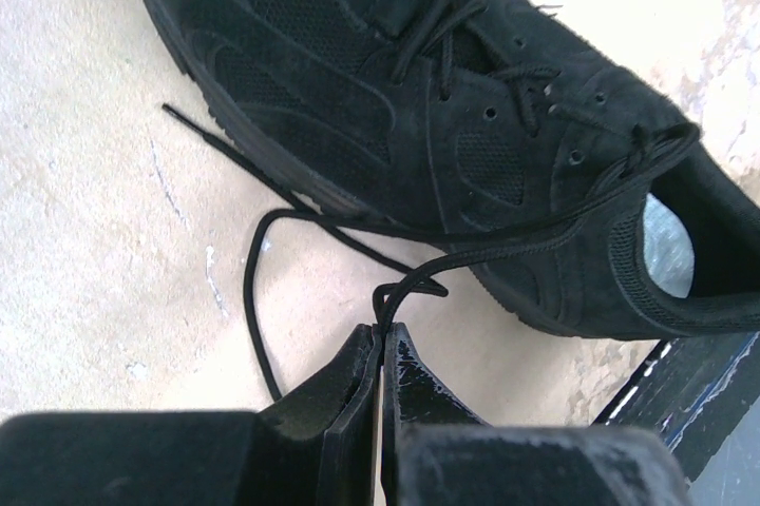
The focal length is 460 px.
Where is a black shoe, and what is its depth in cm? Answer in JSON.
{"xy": [433, 113], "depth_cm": 14.0}
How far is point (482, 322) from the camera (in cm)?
24.8
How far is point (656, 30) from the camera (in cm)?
26.5
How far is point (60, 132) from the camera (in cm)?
16.0
